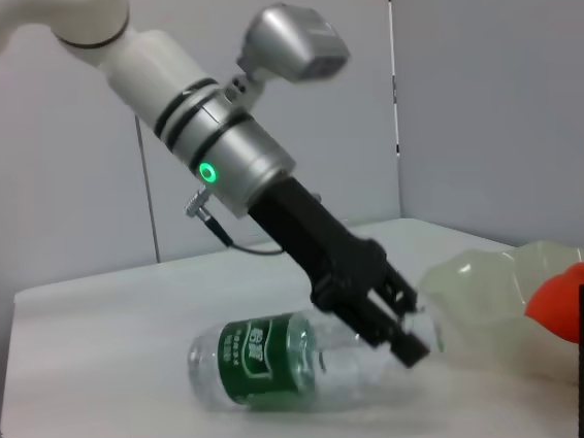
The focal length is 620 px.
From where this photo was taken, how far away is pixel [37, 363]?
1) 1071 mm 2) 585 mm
2
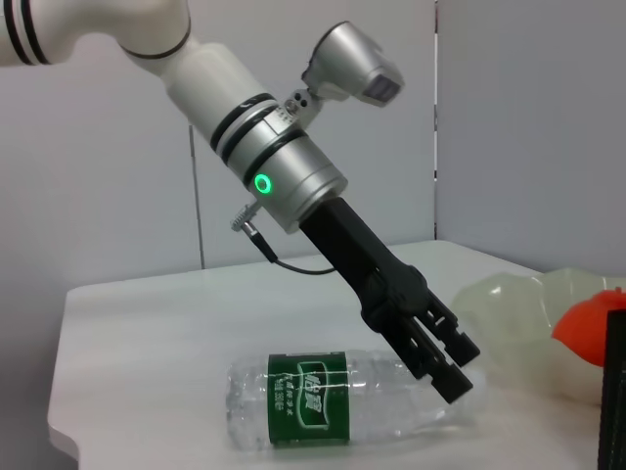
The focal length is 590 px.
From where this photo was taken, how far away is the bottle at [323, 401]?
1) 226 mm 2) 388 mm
2
